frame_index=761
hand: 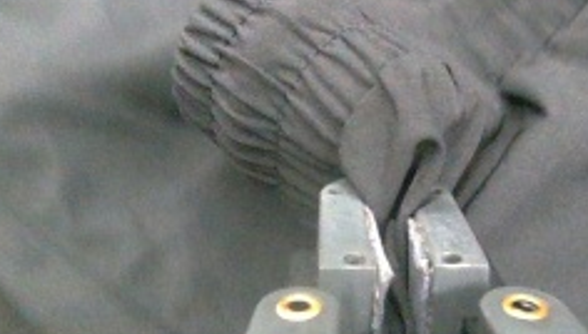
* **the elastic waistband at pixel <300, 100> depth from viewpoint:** 11.2 cm
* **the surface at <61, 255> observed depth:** 14.5 cm
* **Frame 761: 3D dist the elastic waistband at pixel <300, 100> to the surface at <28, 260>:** 8.4 cm
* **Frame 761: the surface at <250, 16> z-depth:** 12.4 cm
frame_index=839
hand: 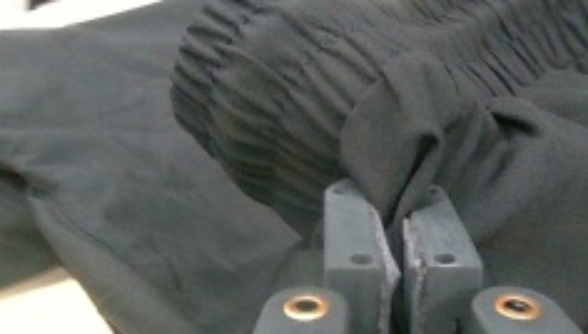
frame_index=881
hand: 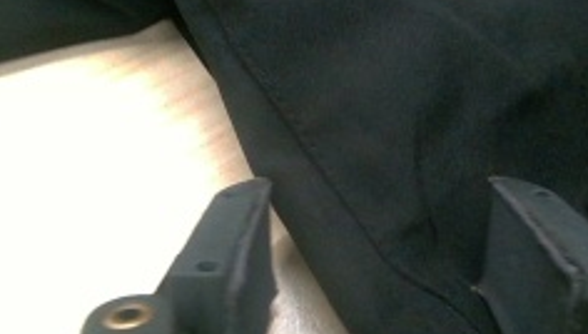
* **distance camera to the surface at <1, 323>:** 11.8 cm
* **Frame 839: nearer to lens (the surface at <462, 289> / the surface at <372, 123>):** the surface at <462, 289>
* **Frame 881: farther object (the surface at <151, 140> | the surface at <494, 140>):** the surface at <151, 140>
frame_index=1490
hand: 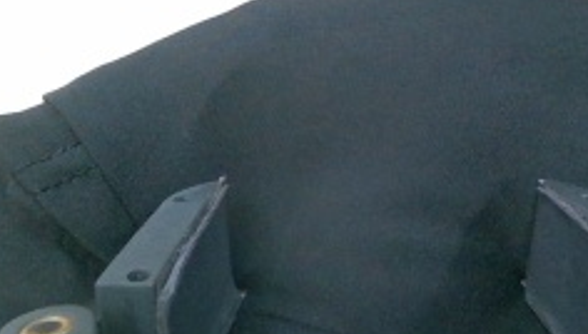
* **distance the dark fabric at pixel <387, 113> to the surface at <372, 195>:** 2.7 cm
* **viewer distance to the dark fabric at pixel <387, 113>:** 13.7 cm
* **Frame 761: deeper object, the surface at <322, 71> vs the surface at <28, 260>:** the surface at <28, 260>
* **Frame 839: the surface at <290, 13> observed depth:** 12.9 cm
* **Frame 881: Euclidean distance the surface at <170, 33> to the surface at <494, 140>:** 9.4 cm
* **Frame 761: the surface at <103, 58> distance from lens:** 16.9 cm
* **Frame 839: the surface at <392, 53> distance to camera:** 11.5 cm
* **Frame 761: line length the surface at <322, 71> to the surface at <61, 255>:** 8.6 cm
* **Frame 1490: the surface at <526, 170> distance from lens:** 12.6 cm
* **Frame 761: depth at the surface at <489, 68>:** 15.3 cm
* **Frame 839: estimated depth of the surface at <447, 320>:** 7.8 cm
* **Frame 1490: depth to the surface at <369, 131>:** 13.3 cm
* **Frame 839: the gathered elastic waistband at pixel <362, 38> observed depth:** 11.9 cm
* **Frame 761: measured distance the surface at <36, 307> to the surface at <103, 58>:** 7.5 cm
